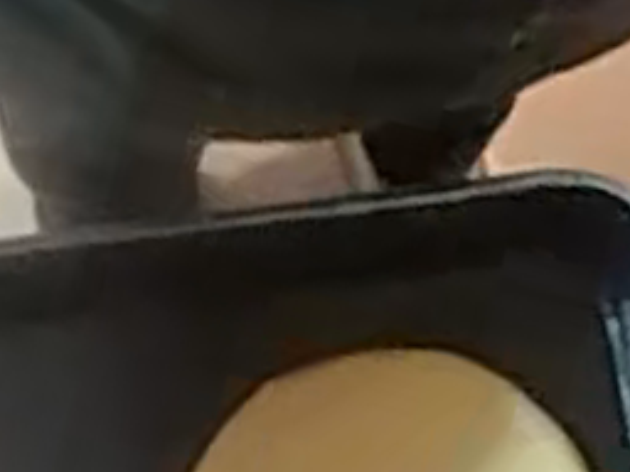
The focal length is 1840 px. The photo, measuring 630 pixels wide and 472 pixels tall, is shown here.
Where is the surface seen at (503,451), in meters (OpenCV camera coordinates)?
(0.053, 0.061, 0.520)

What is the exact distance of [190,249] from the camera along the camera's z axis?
53.0cm

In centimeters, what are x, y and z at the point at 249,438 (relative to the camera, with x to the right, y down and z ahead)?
(-1.9, 5.8, 52.5)

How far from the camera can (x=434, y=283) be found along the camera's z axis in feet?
1.724

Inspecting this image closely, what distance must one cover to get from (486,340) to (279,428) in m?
0.064

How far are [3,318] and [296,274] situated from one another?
85 mm

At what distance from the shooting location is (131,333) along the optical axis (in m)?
0.527

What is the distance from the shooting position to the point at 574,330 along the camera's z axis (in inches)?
20.47

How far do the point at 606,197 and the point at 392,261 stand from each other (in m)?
0.063

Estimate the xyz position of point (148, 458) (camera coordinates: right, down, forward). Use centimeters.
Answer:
(-4.8, 6.5, 53.0)

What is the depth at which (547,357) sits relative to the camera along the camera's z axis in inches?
20.57

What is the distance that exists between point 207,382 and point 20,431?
5.6 centimetres

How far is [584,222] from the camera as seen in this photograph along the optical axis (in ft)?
1.692

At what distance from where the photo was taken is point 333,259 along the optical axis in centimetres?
52.9

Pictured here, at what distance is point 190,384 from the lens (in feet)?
1.742

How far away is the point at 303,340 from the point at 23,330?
81 millimetres

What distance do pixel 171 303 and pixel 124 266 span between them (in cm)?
1.7

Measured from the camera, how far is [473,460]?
517 millimetres
